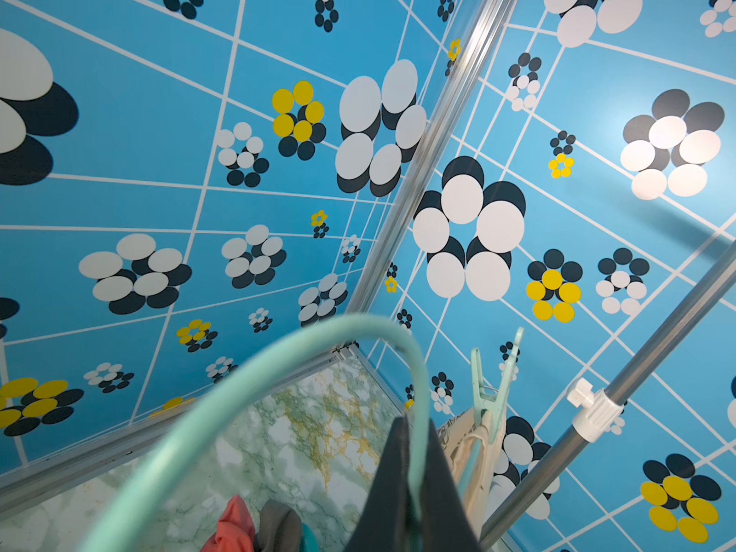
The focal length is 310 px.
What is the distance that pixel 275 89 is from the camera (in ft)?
1.255

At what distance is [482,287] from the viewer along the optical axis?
58.9 cm

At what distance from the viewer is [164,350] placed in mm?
524

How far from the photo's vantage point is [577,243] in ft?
1.540

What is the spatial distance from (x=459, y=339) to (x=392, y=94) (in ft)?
1.496

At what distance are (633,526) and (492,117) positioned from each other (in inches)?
26.97

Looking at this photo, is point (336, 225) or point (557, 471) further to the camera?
point (336, 225)

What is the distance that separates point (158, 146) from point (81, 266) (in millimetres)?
152

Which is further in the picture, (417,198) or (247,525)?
(417,198)

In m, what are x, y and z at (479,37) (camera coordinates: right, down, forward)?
(0.196, -0.391, 0.501)

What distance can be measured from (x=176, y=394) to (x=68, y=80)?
0.475m

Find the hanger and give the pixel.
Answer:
[284, 353]

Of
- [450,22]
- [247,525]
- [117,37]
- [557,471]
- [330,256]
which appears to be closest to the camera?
[117,37]

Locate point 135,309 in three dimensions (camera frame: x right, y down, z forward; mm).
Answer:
(-302, 40, 451)

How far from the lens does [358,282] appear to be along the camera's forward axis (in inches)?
30.11

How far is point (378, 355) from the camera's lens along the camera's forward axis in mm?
793

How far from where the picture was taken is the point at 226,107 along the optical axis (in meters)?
0.365

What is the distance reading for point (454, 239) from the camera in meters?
0.615
